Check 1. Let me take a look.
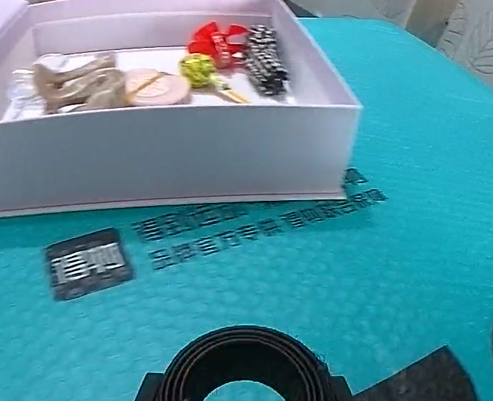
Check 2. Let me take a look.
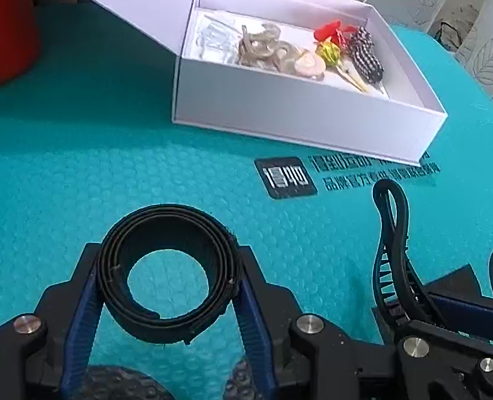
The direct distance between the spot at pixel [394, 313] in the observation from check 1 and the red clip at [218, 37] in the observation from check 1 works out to 25.3 cm.
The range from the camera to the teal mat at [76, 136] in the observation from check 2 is 24.1 cm.
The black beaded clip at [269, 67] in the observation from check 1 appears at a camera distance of 31.6 cm.
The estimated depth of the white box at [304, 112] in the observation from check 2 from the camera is 26.6 cm.
